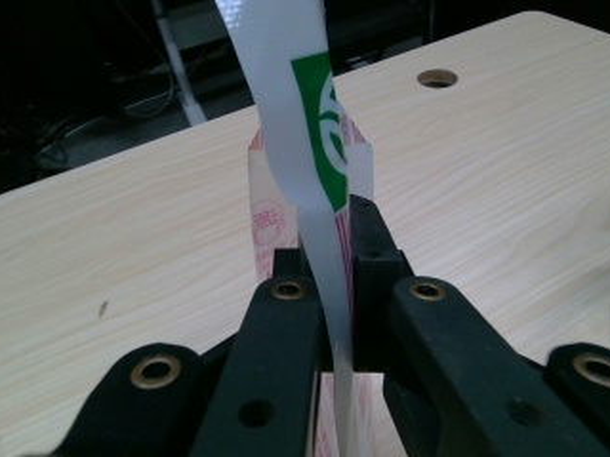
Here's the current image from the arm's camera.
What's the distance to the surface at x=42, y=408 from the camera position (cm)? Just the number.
28.2
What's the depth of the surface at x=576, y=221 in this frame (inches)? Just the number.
13.5
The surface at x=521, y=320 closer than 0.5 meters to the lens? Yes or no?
Yes
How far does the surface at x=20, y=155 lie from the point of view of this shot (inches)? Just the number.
58.3
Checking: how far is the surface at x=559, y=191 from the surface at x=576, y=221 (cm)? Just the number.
3.8
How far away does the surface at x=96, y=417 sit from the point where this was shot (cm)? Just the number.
5.1
